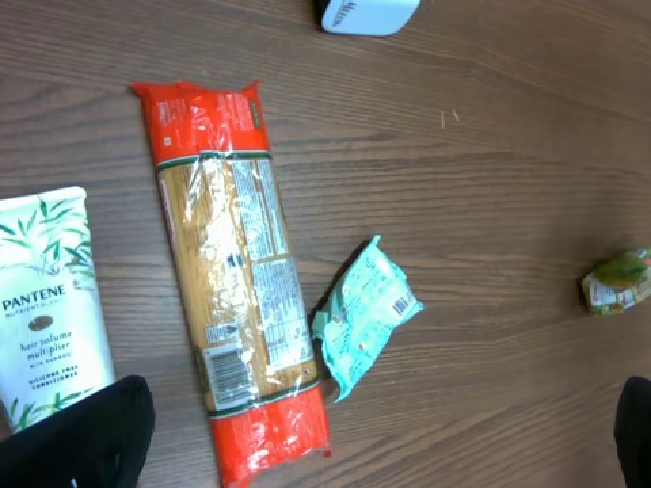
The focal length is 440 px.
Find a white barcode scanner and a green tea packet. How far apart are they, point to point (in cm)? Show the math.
White barcode scanner: at (343, 21), depth ≈ 39.7 cm
Green tea packet: at (627, 278), depth ≈ 52.7 cm
Difference in the image plane ≈ 41.1 cm
Depth difference = 52.7 - 39.7 = 13.0 cm
Distance = √(difference in the image plane² + depth difference²) = √(41.1² + 13.0²) = 43.1 cm
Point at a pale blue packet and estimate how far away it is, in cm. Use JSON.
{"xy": [370, 305], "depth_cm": 37.3}
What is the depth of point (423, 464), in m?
0.409
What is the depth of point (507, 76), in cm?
52.3
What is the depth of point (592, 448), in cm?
52.1
